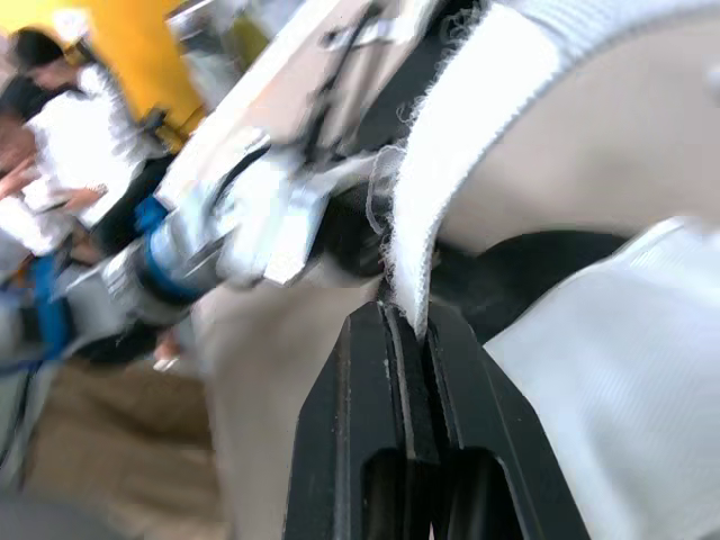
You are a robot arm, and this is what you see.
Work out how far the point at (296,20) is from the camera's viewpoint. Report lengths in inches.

26.7 inches

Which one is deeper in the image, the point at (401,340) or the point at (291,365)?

the point at (291,365)

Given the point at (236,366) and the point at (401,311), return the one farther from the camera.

the point at (236,366)

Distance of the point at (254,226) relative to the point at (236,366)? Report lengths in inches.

8.5 inches

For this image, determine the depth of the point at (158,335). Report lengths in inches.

13.9 inches

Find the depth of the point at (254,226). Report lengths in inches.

6.7 inches

